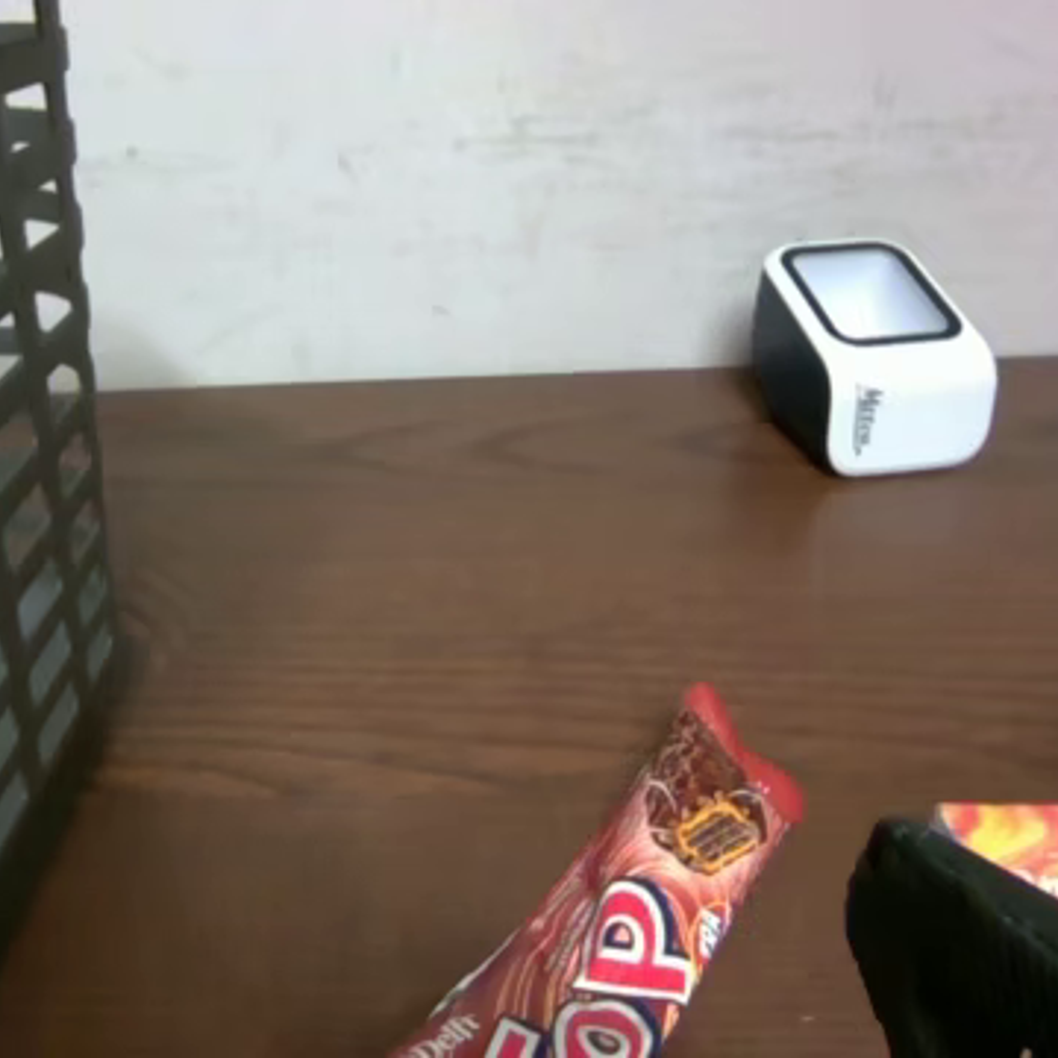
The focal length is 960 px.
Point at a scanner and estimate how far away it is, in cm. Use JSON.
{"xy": [874, 354], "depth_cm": 45.7}
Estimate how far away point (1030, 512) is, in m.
0.447
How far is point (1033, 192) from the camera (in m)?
0.549
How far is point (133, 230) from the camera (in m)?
0.560
